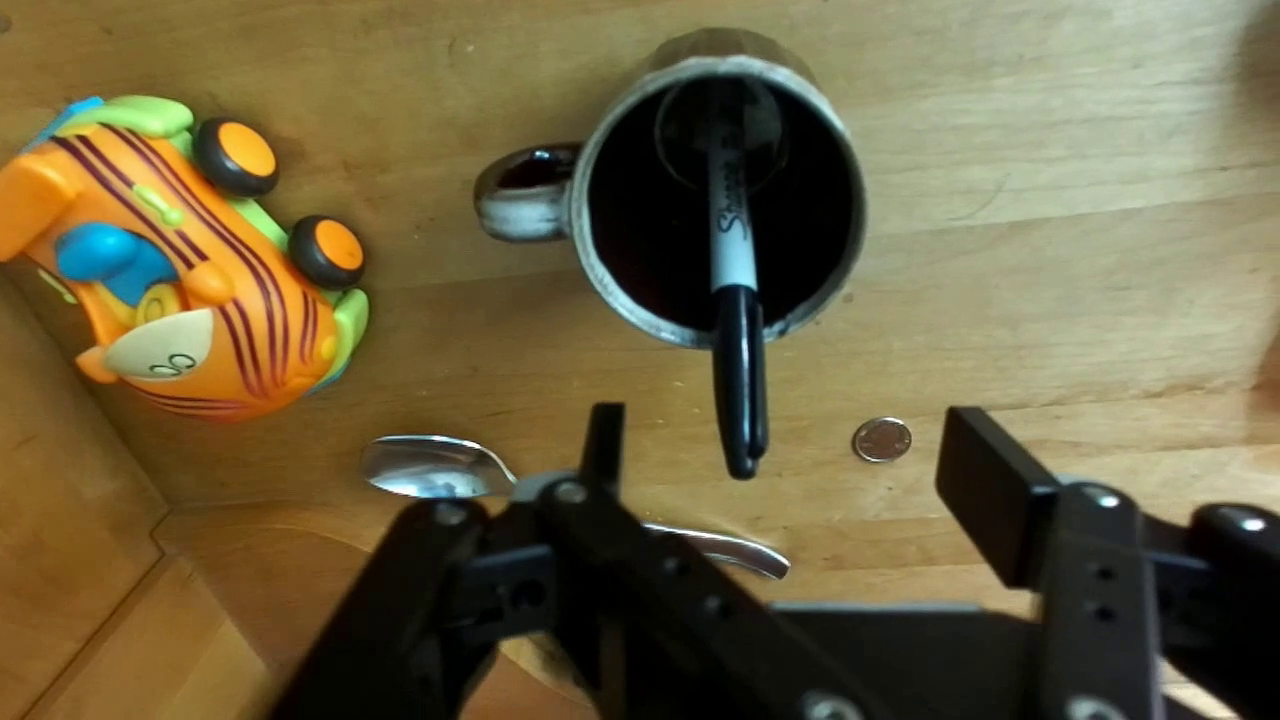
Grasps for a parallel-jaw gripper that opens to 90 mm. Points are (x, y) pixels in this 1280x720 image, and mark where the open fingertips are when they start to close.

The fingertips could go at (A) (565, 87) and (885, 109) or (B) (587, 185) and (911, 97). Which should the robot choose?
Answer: A

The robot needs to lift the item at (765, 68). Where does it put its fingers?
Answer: [[597, 55], [873, 224]]

